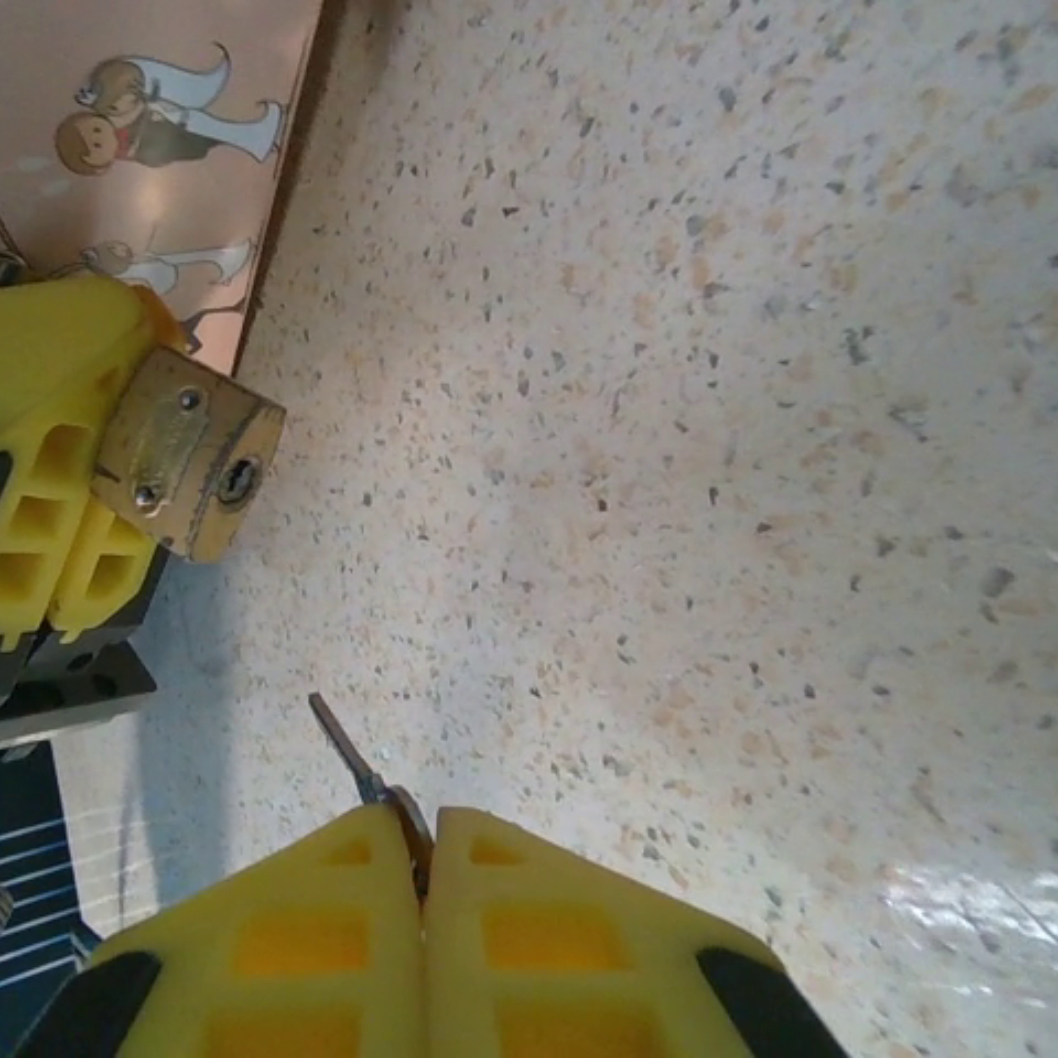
[request] Does hugging the left side of the frame give more or less clearance from the padlock than hugging the right side?
[reply] less
[request] The padlock would fall on which page of a book spread, right or left, if the image is printed as-is?
[reply] left
[request] Which way should I slide the crop box to centre the keyhole, left or right?
[reply] left
